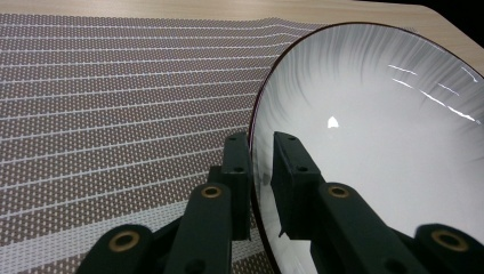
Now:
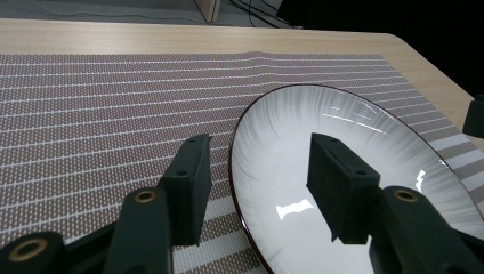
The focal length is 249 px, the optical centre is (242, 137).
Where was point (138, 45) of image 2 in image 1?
[145, 8]
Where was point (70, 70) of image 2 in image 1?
[68, 33]
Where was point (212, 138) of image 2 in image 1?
[231, 117]
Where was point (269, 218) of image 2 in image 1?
hidden
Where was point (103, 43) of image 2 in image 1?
[106, 6]
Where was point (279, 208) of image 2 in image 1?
hidden
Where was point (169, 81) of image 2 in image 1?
[180, 49]
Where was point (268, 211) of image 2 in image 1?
hidden
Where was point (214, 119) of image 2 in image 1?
[230, 92]
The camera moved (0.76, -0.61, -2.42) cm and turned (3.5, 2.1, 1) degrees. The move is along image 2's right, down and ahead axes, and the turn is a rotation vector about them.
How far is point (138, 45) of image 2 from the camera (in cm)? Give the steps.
In image 1: (145, 8)
Lens distortion: small
Without the rotation = (145, 8) rotated by (-3.5, -2.1, -1) degrees = (135, 27)
Disparity in y = 27 - 45 = -18 px
Pixels from centre = 27 - 137 = -110 px
Depth = (focal length · move down - pixels from centre · move ahead) / disparity = (249 · (-0.61) - (-110) · (-2.42)) / (-18) = (-151.89 - 266.2) / (-18) = -418.09 / (-18) = 23.2 cm
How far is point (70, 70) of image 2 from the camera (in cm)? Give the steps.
In image 1: (68, 33)
Lens distortion: small
Without the rotation = (68, 33) rotated by (-3.5, -2.1, -1) degrees = (57, 51)
Disparity in y = 51 - 70 = -19 px
Pixels from centre = 51 - 137 = -86 px
Depth = (focal length · move down - pixels from centre · move ahead) / disparity = (249 · (-0.61) - (-86) · (-2.42)) / (-19) = (-151.89 - 208.12) / (-19) = -360.01 / (-19) = 18.9 cm
